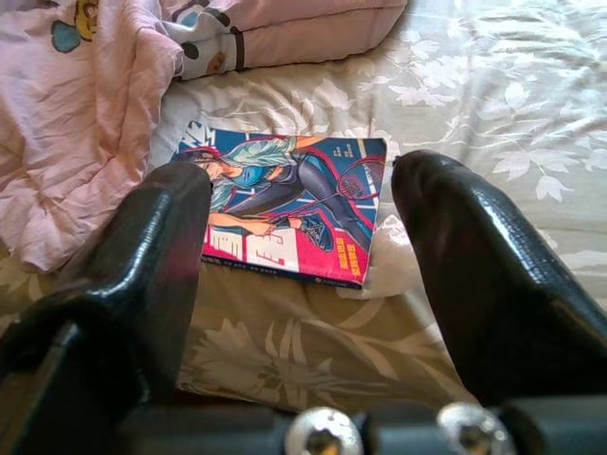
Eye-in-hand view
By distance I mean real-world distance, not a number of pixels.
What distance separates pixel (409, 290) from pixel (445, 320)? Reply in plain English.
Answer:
A straight line from pixel (409, 290) to pixel (445, 320) would be 23.3 centimetres long.
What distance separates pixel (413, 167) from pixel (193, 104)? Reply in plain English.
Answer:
A straight line from pixel (413, 167) to pixel (193, 104) would be 41.7 centimetres long.
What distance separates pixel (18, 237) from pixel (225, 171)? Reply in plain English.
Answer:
A straight line from pixel (18, 237) to pixel (225, 171) would be 19.1 centimetres long.
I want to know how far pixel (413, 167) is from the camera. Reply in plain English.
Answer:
Looking through the camera, pixel (413, 167) is about 8.9 centimetres away.
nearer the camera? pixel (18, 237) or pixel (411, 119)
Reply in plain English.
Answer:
Comparing pixel (18, 237) with pixel (411, 119), the nearer to the camera is pixel (18, 237).
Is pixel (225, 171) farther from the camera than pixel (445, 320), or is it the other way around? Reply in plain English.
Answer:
Of pixel (225, 171) and pixel (445, 320), the one sitting further away is pixel (225, 171).
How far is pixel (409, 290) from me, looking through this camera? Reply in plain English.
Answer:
The camera's distance to pixel (409, 290) comes out to 30.3 centimetres.
